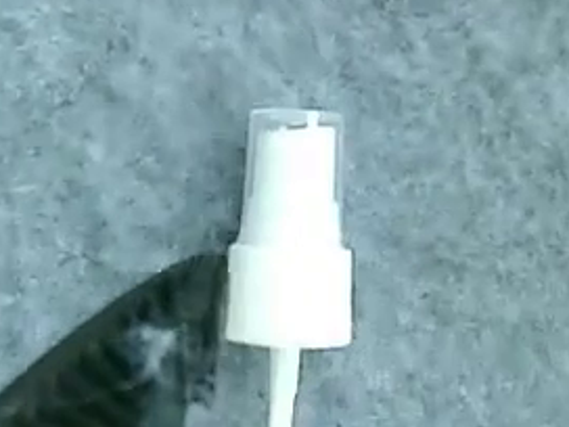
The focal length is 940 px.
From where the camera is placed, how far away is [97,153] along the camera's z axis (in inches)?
7.03

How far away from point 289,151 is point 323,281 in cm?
2.3

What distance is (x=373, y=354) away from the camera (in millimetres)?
182

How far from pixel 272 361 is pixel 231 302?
0.013 metres

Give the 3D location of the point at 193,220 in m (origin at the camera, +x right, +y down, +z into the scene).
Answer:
(-0.017, 0.001, 0.179)

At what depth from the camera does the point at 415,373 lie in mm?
182

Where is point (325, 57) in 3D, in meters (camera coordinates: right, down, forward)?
(0.008, -0.030, 0.177)

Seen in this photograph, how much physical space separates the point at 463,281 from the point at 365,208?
2.3 cm

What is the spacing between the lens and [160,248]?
7.07 inches

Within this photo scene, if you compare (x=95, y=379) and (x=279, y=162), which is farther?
(x=279, y=162)

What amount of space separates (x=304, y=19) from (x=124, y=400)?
0.096m

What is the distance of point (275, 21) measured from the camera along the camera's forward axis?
0.580ft

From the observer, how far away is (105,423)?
0.098m

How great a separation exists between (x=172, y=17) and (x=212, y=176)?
0.102ft

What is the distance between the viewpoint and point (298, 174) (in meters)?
0.164

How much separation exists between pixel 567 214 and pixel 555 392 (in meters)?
0.034

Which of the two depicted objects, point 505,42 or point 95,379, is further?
point 505,42

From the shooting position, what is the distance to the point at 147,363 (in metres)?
0.106

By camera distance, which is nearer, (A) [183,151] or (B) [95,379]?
(B) [95,379]

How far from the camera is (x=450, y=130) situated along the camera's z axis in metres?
0.179

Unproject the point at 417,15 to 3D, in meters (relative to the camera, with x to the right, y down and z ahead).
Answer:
(0.025, -0.038, 0.177)
